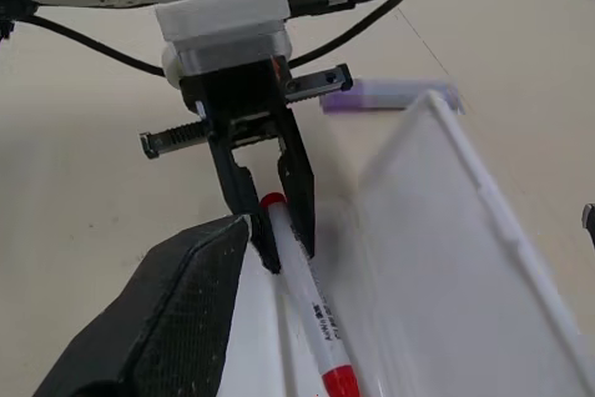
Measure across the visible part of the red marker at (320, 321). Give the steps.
Real size ≈ 1.4 cm
Endpoints: (304, 328), (333, 317)
Size in pixels = √((333 − 304)² + (328 − 317)²) = 31 px
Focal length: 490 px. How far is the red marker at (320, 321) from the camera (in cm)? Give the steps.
Depth = focal length × real size ÷ size in pixels = 490 × 1.4 ÷ 31 = 22.1 cm
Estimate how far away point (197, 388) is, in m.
0.072
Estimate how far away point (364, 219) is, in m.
0.298
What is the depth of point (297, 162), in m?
0.241
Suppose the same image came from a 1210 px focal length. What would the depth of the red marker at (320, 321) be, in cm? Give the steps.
Depth = focal length × real size ÷ size in pixels = 1210 × 1.4 ÷ 31 = 54.6 cm
